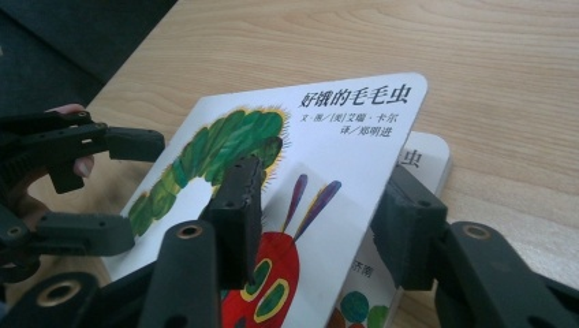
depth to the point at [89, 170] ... 21.0 cm
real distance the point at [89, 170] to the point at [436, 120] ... 22.4 cm
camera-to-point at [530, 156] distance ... 10.9 cm
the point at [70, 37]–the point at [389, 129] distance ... 113.3 cm
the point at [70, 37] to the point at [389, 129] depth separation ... 81.4 cm
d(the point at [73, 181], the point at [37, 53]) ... 91.8 cm
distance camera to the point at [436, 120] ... 13.6 cm
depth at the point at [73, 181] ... 21.5 cm
